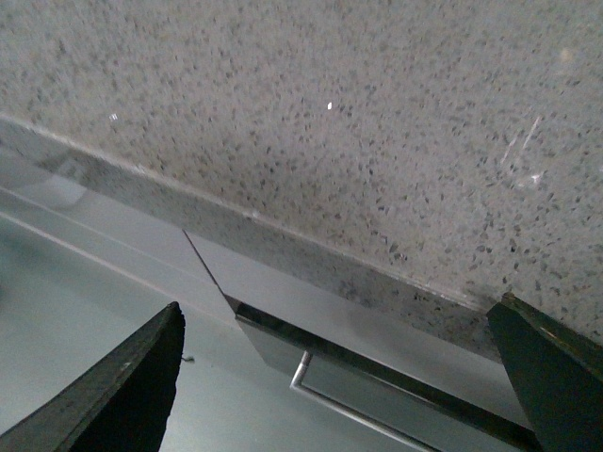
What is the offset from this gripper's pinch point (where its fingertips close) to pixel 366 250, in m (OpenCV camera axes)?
(0.012, -0.015, 0.018)

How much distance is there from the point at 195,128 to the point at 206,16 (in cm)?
7.1

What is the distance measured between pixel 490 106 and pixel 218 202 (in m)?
0.113

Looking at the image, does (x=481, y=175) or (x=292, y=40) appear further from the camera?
(x=292, y=40)

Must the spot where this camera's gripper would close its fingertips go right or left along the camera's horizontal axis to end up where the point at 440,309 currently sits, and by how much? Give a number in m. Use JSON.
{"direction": "right", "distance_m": 0.034}

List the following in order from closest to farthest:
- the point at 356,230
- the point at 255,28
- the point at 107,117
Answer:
the point at 356,230, the point at 107,117, the point at 255,28

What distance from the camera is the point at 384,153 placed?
0.138 m

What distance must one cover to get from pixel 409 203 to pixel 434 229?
0.012m

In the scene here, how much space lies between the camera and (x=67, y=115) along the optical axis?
152 mm

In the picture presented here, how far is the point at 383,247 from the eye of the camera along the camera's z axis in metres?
0.119

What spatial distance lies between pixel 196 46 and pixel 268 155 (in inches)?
2.86

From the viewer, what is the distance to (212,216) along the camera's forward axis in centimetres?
13.6

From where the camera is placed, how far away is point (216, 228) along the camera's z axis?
0.141 metres

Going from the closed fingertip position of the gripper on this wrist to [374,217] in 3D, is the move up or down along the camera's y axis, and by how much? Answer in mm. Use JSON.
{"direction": "up", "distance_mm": 26}

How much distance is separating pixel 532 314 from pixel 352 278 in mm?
52

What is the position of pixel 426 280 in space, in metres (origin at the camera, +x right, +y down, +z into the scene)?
(0.038, 0.015, 0.114)

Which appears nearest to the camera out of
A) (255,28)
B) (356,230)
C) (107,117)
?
(356,230)

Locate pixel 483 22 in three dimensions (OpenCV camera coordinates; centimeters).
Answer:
(8.7, -10.0, 17.7)

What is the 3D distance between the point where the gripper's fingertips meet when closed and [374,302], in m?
0.033

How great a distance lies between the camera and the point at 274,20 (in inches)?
7.01

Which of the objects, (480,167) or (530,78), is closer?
(480,167)

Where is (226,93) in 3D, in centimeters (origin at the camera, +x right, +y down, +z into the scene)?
(-3.1, -5.7, 15.5)

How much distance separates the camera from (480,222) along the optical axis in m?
0.122

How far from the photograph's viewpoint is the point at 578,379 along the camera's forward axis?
0.072m

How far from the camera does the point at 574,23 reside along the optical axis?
17.5 cm

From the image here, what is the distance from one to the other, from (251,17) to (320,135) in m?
0.081

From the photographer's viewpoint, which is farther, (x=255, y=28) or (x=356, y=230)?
(x=255, y=28)
